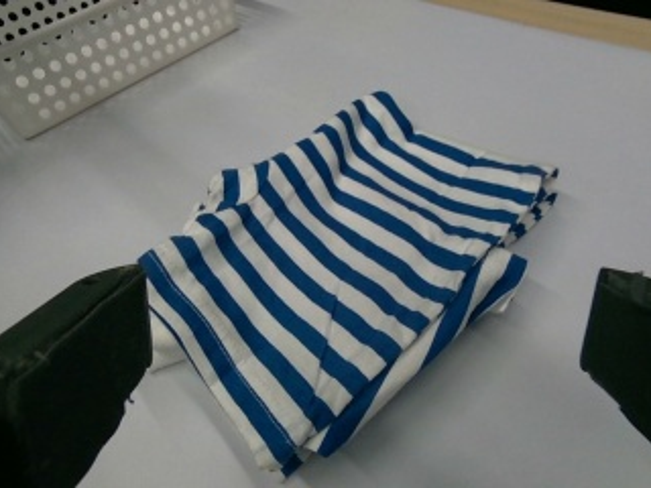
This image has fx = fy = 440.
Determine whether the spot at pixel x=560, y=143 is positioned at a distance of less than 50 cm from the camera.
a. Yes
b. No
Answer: a.
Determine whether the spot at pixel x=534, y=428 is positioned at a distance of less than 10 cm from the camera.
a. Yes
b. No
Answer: b.
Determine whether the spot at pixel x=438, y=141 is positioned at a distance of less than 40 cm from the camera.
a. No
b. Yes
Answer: b.
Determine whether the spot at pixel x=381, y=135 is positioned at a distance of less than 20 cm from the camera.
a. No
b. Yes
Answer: a.
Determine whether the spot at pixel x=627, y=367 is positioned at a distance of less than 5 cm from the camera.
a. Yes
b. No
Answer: b.
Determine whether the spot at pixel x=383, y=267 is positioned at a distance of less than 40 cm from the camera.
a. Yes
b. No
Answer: a.
